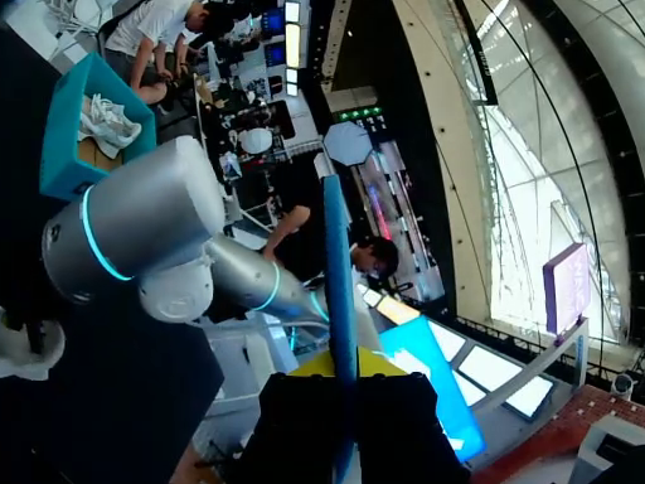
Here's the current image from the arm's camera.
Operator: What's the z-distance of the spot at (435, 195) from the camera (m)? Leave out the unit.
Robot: 5.625
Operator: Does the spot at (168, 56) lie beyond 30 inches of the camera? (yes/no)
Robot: Yes.
